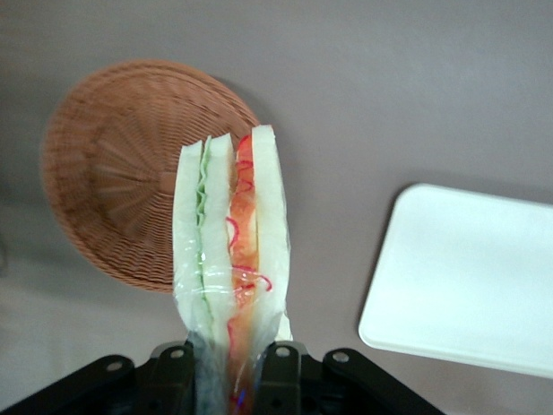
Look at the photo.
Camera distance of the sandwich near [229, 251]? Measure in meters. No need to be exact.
The sandwich near [229, 251] has a depth from the camera of 0.13 m.
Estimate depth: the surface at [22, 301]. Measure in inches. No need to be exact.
The depth of the surface at [22, 301] is 22 in.
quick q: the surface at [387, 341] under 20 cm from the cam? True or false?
false
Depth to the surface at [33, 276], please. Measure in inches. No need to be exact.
The depth of the surface at [33, 276] is 21 in.
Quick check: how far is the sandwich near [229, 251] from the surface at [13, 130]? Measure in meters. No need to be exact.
The sandwich near [229, 251] and the surface at [13, 130] are 0.49 m apart.
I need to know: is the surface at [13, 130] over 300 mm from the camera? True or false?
true
